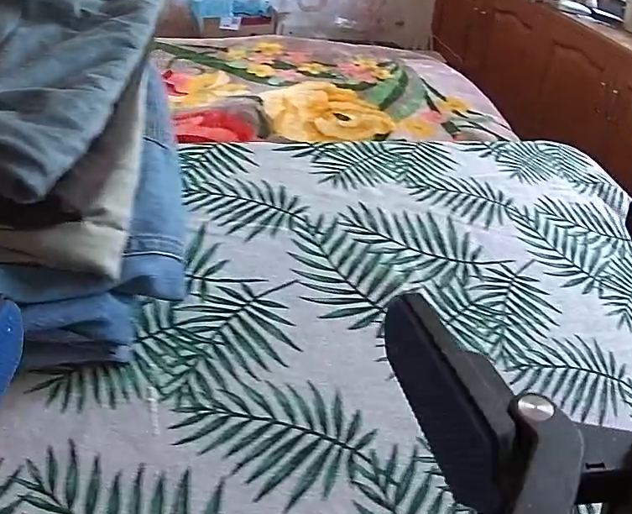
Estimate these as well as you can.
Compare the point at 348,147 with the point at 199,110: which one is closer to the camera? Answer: point at 348,147
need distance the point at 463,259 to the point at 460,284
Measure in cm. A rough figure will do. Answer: 3
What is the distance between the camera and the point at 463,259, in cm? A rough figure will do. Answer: 39
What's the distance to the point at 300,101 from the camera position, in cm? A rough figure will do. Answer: 115
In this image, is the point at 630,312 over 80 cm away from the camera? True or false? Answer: False.
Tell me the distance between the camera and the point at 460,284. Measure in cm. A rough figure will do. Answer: 37
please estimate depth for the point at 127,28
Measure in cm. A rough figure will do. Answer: 29
